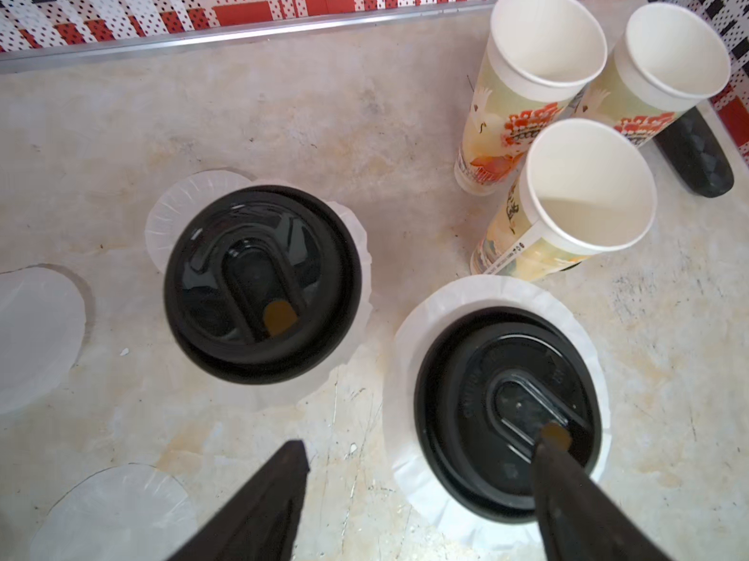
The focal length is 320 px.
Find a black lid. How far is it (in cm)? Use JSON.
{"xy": [264, 266], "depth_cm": 14.5}
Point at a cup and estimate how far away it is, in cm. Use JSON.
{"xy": [544, 55], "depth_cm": 26.9}
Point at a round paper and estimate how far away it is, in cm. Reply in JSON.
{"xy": [124, 517], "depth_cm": 26.0}
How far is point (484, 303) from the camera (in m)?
0.17
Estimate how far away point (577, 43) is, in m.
0.25
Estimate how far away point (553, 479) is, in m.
0.08
